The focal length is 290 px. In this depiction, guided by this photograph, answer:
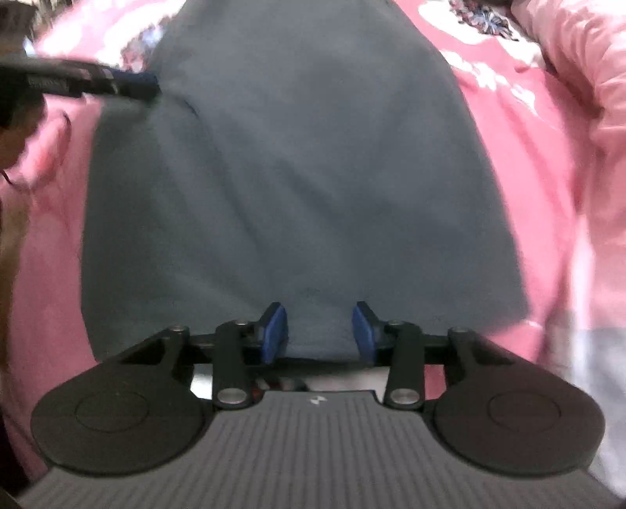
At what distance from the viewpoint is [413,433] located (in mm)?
45

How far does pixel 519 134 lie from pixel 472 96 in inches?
2.44

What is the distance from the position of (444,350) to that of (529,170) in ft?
0.717

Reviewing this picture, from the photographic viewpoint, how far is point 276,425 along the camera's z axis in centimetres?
4.7

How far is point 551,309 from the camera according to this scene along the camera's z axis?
159mm

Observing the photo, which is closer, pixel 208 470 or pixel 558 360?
pixel 208 470

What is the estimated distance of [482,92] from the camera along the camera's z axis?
23.8 cm

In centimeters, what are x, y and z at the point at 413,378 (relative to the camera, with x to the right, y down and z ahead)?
(2.3, 3.1, 6.4)

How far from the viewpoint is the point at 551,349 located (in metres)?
0.140

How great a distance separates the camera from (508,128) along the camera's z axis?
223 mm

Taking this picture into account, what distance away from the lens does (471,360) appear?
0.069m

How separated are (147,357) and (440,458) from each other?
81 mm

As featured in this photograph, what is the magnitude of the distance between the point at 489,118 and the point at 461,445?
29.0 centimetres

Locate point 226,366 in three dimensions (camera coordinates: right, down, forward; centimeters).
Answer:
(-2.4, 3.0, 7.0)

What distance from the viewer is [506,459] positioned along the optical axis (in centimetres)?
3.3

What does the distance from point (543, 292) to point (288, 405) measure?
21.1 centimetres

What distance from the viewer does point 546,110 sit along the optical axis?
0.611ft

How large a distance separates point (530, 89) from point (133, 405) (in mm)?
369

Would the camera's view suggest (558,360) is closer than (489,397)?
No

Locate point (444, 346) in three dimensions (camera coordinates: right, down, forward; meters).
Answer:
(0.043, 0.032, 0.089)
